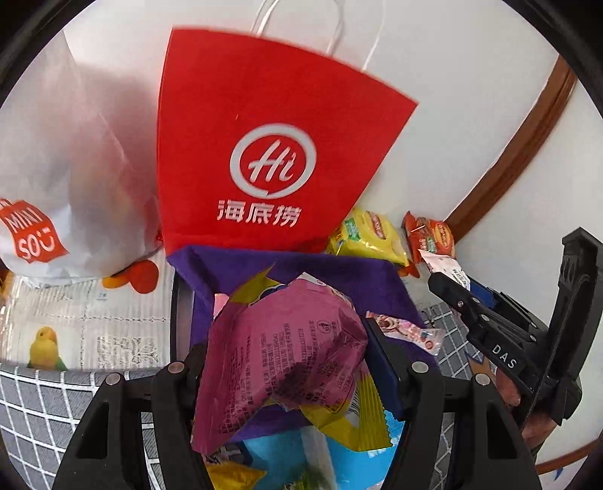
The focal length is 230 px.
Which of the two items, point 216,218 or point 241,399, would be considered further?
point 216,218

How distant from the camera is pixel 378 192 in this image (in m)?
0.431

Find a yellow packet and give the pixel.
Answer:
[362,418]

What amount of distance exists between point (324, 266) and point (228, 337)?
0.257m

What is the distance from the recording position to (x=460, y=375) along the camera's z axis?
0.316 metres

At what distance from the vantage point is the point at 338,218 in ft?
0.955

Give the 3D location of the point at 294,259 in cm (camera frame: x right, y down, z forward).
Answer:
(-0.4, -0.3, 31.3)

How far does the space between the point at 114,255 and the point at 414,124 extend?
0.479 m

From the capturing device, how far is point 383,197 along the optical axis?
1.466ft

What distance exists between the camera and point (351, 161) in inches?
8.72

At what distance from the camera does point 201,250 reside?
0.861ft

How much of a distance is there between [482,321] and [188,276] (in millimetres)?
270

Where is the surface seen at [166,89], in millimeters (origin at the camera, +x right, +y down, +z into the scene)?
(-99, -131, 118)

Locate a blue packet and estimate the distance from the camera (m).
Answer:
(279,452), 0.181 m

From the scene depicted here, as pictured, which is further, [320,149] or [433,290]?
[320,149]

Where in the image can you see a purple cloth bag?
(339, 279)

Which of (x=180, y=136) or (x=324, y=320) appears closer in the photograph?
(x=324, y=320)

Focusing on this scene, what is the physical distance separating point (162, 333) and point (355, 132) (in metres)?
0.291

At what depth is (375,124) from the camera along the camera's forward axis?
7.37 inches

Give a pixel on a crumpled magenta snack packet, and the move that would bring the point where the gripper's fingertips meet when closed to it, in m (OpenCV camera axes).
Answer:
(279,358), offset (-0.006, -0.001, -0.054)

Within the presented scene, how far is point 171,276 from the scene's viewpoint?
0.878 feet
